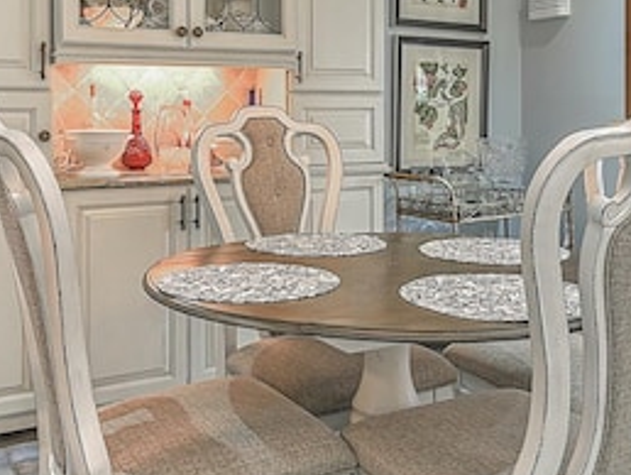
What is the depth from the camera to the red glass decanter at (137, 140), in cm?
312.3
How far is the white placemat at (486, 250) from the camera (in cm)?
219.5
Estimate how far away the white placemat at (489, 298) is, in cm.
165.7
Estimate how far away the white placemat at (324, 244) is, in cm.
229.1
